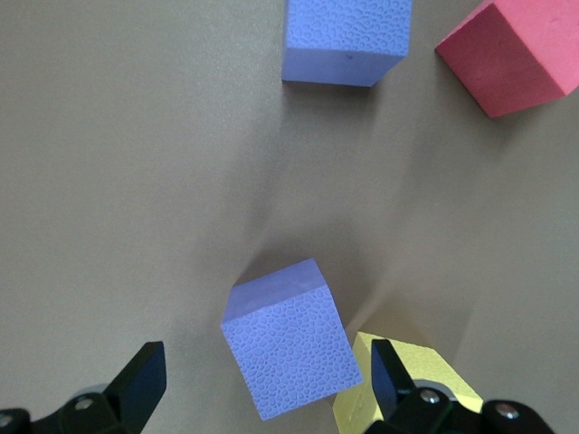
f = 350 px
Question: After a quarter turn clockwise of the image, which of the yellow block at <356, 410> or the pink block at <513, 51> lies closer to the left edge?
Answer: the yellow block

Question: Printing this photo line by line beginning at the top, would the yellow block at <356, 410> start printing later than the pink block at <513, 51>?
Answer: yes

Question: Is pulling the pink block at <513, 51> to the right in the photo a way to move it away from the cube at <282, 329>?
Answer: yes

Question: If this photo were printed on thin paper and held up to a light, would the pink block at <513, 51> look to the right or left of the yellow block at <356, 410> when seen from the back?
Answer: left

